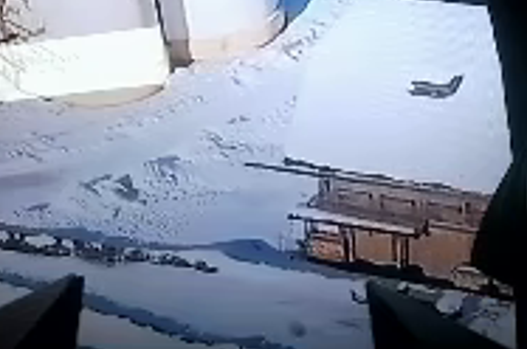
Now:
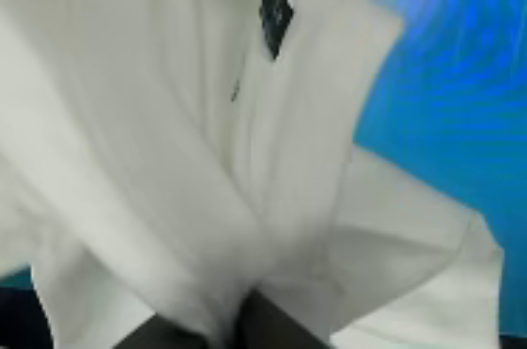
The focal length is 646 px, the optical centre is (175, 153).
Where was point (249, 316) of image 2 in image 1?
on the gripper
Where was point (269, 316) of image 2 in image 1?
on the gripper
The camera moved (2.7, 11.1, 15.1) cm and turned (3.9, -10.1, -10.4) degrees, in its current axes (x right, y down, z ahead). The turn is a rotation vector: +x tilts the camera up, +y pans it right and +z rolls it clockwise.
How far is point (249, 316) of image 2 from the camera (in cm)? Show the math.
In image 1: it moves with the camera, so can't triangulate
Depth ≈ 13.5 cm
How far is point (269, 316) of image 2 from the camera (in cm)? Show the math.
In image 1: it moves with the camera, so can't triangulate
Depth ≈ 13.4 cm
